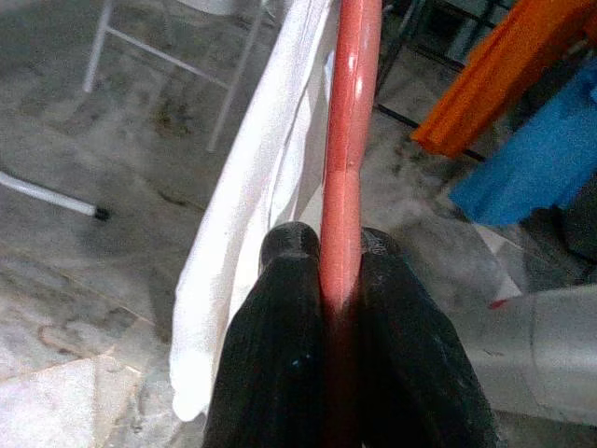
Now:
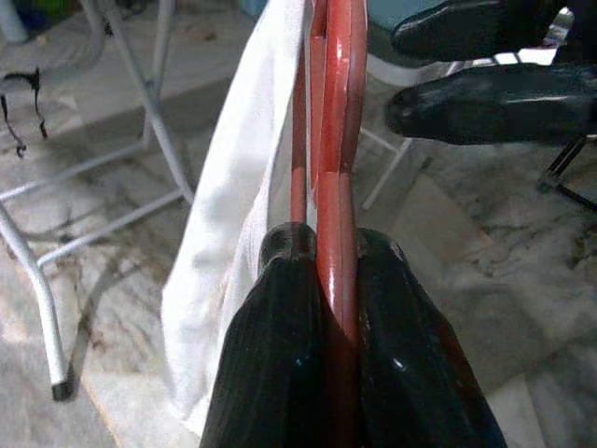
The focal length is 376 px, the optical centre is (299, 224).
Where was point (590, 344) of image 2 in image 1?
[414, 234]
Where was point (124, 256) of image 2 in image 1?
out of view
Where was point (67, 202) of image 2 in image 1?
out of view
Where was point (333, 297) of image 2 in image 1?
moved
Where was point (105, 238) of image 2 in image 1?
out of view
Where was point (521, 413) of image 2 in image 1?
hidden
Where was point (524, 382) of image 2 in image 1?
hidden
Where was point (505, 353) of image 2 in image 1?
hidden
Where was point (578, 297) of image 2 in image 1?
[403, 198]
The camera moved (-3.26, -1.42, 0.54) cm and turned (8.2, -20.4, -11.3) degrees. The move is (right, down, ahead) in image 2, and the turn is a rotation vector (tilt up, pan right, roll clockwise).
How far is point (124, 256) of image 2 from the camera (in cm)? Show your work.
Same point in image 1: out of view, so can't triangulate
Depth ≈ 91.6 cm
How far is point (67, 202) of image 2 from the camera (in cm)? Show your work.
Same point in image 1: out of view, so can't triangulate
Depth ≈ 99.4 cm
